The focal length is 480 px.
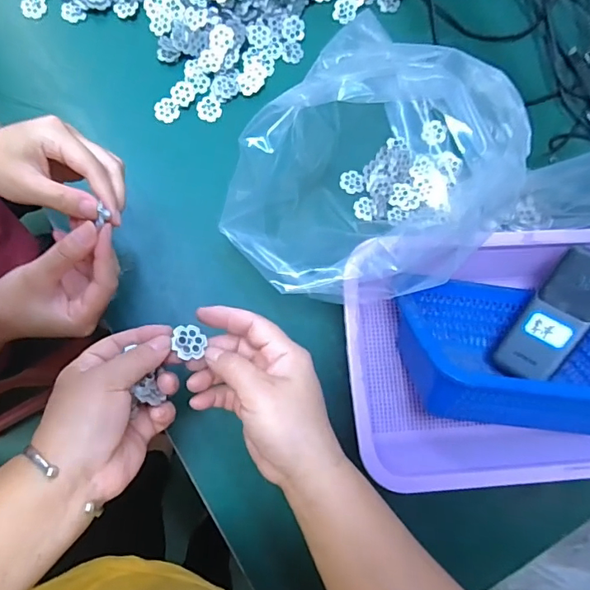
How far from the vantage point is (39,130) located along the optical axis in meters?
0.308

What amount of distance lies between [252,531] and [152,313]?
0.241 metres

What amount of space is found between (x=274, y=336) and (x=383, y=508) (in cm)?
12.3

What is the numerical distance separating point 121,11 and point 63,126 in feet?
0.882

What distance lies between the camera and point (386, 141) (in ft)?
1.841

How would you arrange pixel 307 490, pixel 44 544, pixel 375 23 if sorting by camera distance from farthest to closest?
pixel 375 23 > pixel 307 490 > pixel 44 544

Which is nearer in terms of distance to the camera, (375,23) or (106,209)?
(106,209)

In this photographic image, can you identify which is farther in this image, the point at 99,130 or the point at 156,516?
the point at 156,516

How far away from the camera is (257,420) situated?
0.285m

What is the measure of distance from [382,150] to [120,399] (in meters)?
0.406

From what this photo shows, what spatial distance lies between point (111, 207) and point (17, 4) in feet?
1.117

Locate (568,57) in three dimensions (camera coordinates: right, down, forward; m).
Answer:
(0.298, -0.263, 0.617)

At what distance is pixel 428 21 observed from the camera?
1.954 ft

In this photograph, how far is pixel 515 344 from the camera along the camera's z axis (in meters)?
0.498

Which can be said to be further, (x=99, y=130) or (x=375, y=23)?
(x=375, y=23)

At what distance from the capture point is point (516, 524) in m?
0.535

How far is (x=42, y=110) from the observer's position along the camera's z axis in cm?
47.3

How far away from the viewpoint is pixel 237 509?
0.463 meters

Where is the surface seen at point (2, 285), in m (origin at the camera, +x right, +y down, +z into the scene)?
(-0.208, -0.006, 0.314)

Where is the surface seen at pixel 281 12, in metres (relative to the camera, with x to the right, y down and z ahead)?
(-0.020, -0.301, 0.541)

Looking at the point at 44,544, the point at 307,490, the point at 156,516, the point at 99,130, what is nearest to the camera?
the point at 44,544

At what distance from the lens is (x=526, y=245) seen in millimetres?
488

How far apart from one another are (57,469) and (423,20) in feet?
1.966
